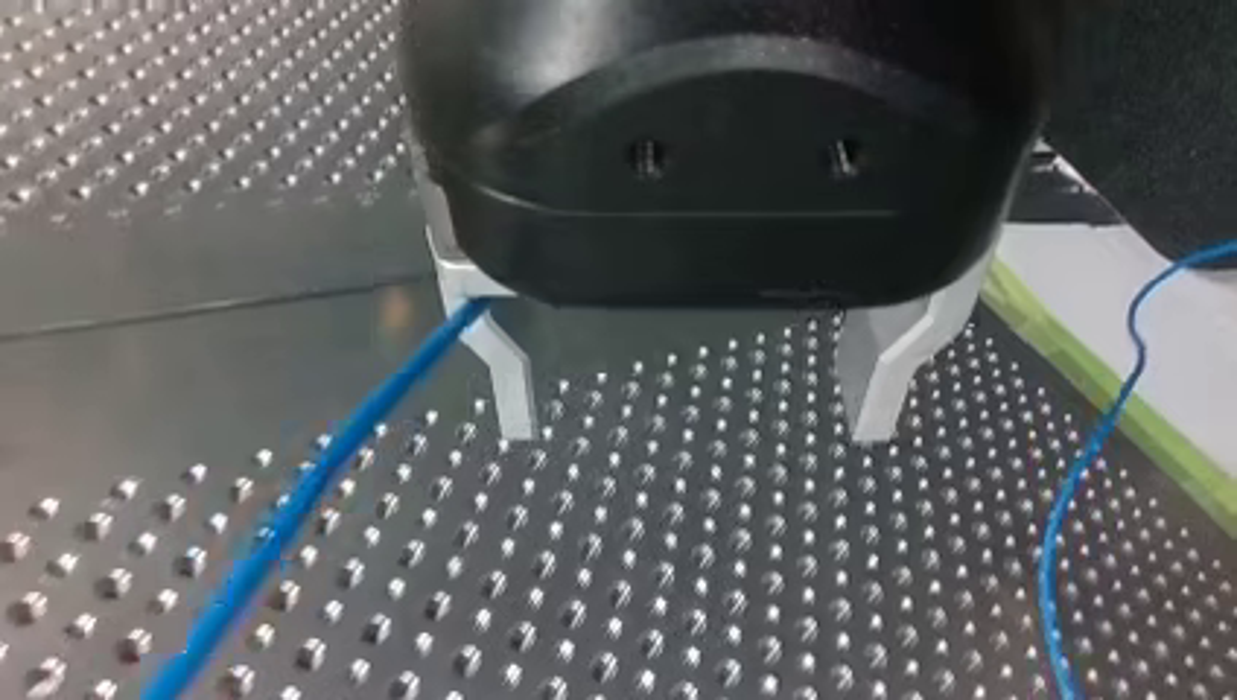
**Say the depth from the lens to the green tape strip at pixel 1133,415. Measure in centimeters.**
52.2

